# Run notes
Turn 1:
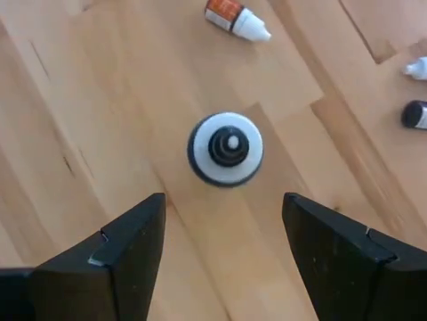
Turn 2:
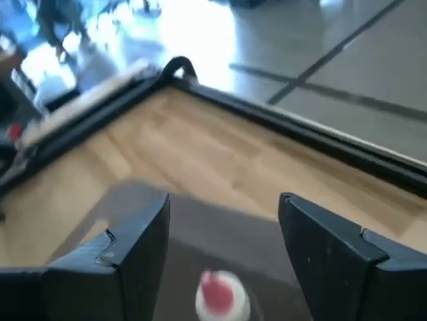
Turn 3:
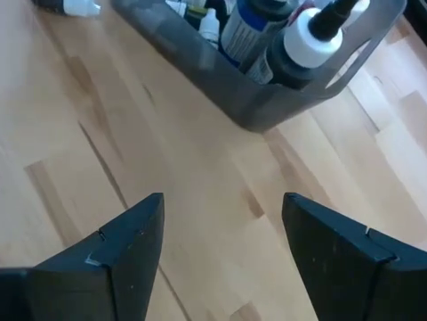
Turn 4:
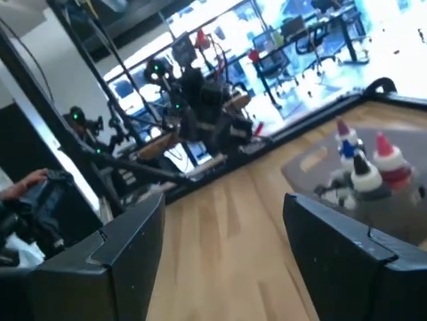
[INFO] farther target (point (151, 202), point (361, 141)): point (361, 141)
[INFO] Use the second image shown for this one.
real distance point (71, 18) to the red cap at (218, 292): 410.1 cm
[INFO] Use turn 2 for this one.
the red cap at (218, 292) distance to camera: 14.8 cm
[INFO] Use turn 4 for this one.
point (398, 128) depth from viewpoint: 55.6 cm
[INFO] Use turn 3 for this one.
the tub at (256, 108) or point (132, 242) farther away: the tub at (256, 108)
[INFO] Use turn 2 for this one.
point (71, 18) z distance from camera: 341.7 cm
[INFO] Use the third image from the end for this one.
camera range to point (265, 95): 195.8 cm
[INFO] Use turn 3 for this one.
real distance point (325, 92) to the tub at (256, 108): 4.7 cm
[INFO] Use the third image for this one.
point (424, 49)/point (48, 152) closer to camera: point (48, 152)
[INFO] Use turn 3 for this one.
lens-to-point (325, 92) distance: 16.9 cm
